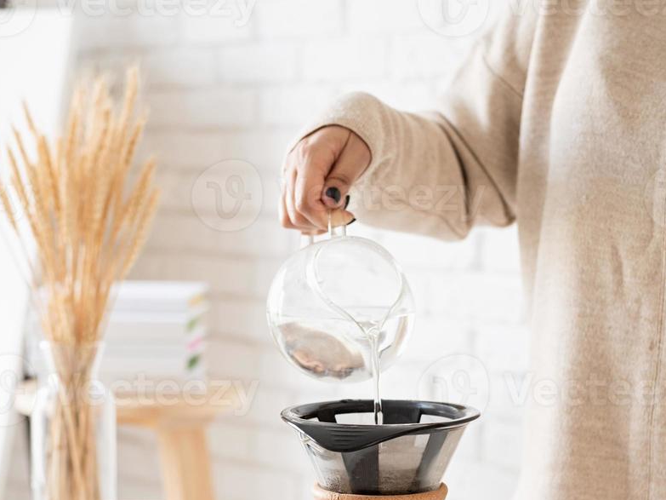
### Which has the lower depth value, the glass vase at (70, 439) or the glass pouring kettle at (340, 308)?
The glass pouring kettle.

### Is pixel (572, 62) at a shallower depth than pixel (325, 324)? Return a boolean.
False

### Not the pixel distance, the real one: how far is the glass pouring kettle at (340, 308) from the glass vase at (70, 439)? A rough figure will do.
Best guess: 0.5 m.

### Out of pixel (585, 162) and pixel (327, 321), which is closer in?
The nearer one is pixel (327, 321).

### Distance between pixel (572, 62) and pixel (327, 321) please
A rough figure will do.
roughly 0.4 m

